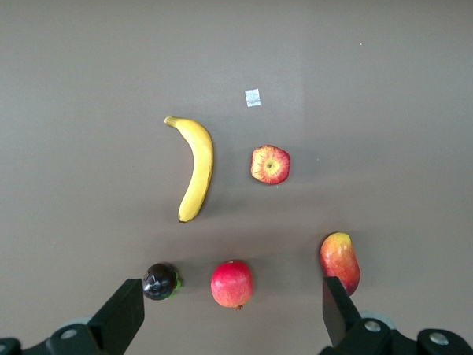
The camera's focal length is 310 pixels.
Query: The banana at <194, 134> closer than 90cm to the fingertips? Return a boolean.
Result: True
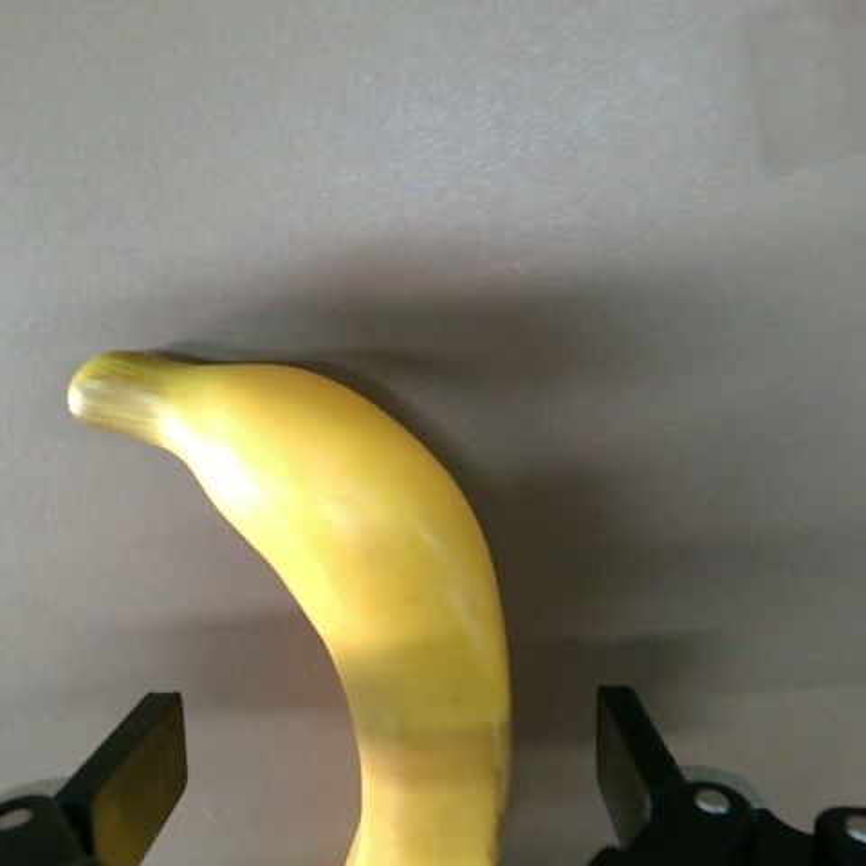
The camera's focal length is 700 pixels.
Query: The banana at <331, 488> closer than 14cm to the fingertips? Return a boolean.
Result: True
